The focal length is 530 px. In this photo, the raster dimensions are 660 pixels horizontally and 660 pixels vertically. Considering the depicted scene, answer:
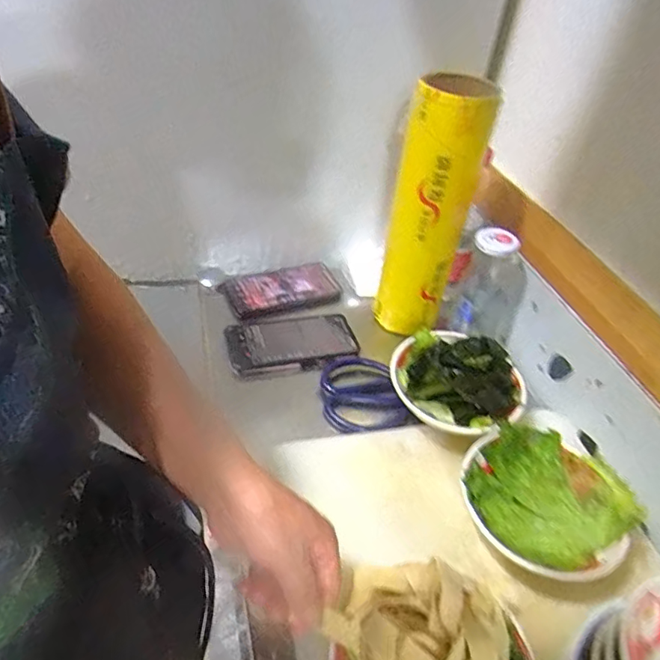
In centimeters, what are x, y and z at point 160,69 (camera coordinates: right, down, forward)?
(-21.0, -32.3, 65.2)

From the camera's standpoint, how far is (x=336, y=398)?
61.1 centimetres

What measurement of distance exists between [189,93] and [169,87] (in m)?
0.025

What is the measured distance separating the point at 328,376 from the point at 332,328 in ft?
0.321

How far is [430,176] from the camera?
1.878 feet

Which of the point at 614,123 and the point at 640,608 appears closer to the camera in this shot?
the point at 640,608

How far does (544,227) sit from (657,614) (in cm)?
42.3

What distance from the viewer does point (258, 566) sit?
0.352m

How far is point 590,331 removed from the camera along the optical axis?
0.567 meters

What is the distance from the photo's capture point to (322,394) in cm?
61.6

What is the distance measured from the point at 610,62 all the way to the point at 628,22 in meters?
0.040

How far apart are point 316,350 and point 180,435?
1.038 ft

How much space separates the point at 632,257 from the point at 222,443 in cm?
47.6

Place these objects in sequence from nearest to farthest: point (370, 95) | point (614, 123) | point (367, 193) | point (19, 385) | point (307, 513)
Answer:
point (19, 385) < point (307, 513) < point (614, 123) < point (370, 95) < point (367, 193)

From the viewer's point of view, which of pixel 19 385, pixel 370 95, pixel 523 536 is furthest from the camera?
pixel 370 95

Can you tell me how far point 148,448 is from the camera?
15.05 inches

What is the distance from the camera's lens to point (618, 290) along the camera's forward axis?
53.0 cm

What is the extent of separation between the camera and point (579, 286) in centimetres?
57.9

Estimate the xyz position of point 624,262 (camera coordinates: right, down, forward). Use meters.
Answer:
(0.330, -0.076, 0.589)

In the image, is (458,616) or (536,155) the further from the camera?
(536,155)

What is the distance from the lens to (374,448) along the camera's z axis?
0.559m

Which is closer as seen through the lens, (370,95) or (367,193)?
(370,95)

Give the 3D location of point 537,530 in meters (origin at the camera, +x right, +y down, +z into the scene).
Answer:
(0.186, 0.180, 0.470)
